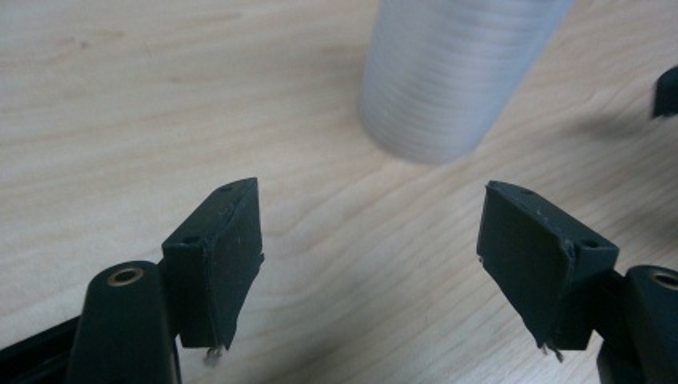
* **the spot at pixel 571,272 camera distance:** 68 millimeters
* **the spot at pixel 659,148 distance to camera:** 202 millimeters
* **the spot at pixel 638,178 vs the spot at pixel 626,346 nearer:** the spot at pixel 626,346
